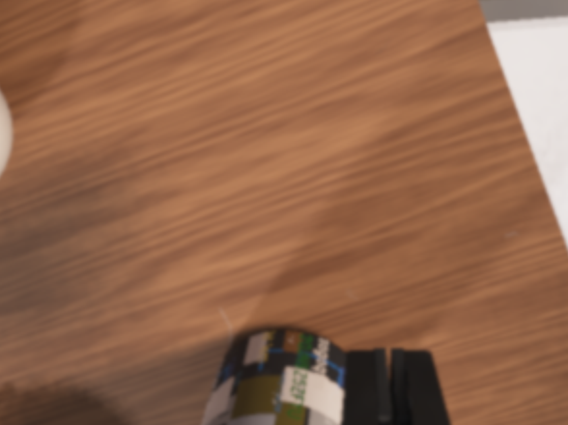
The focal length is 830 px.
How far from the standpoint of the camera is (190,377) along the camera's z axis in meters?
0.307

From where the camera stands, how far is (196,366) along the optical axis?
30.4cm

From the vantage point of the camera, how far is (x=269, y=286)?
28.3 cm

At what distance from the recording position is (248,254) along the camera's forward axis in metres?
0.278

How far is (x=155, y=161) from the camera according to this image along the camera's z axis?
265mm

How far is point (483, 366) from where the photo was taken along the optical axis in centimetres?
28.9
